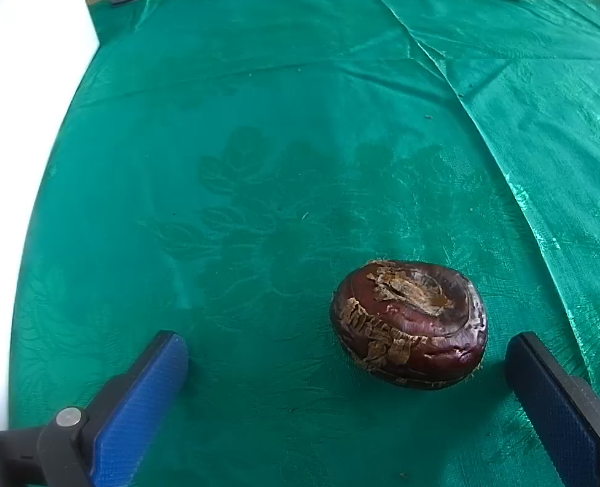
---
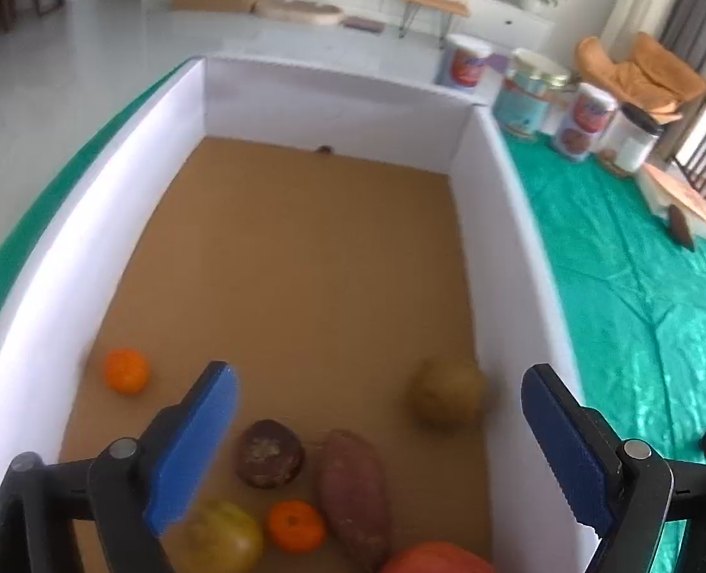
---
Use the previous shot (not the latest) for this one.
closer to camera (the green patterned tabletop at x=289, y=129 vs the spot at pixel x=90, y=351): The spot at pixel x=90, y=351.
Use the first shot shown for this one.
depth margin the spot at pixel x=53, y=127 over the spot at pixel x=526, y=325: 8.7 cm.
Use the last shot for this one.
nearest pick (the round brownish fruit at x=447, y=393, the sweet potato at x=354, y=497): The sweet potato.
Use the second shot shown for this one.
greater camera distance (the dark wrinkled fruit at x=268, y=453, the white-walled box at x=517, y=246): The white-walled box.
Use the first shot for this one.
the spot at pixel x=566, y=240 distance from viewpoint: 12.5 cm.
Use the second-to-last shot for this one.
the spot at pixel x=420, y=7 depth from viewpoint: 25.7 cm.
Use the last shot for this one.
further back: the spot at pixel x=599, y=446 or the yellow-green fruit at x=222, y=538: The yellow-green fruit at x=222, y=538.
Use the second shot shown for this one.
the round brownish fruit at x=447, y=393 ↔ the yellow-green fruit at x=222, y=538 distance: 15.9 cm.
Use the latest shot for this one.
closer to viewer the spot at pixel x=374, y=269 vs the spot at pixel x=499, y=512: The spot at pixel x=499, y=512.
